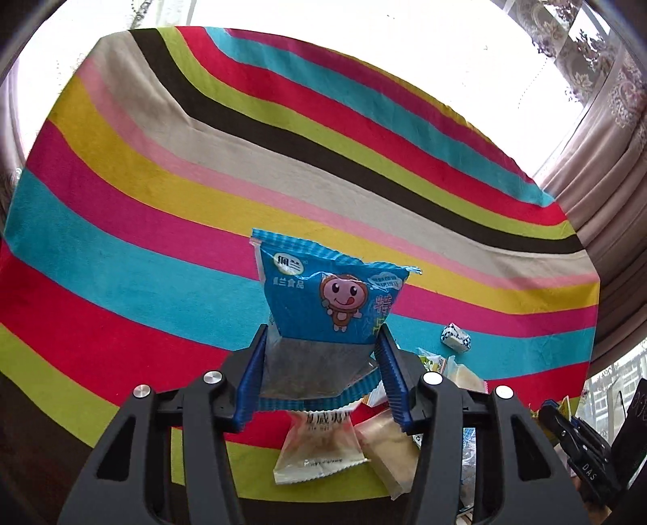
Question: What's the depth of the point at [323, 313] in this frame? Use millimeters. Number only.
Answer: 94

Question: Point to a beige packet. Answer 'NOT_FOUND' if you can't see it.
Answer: [388, 452]

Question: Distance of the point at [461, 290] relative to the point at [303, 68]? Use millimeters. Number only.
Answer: 436

